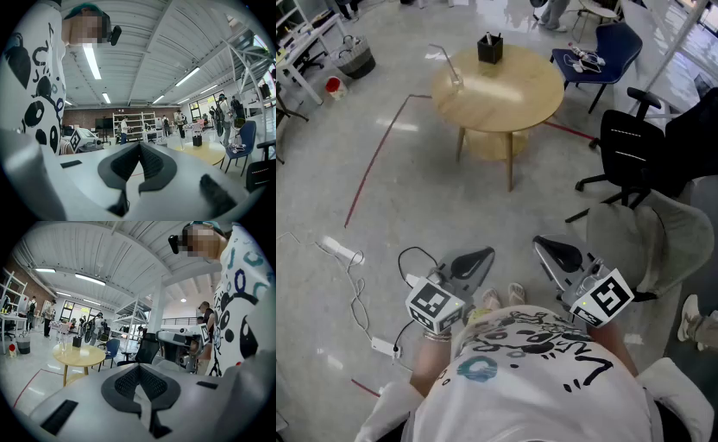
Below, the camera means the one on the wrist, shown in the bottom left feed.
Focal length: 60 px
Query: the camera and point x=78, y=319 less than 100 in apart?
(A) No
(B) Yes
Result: A
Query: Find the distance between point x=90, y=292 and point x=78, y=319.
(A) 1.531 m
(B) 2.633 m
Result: B
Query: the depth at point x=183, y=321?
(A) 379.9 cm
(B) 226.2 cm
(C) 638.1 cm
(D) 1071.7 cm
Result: C
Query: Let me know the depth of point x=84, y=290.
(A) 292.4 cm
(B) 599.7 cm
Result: A
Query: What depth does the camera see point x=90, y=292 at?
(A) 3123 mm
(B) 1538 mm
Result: A
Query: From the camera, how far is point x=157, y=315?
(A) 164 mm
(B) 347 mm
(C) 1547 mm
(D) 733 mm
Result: C
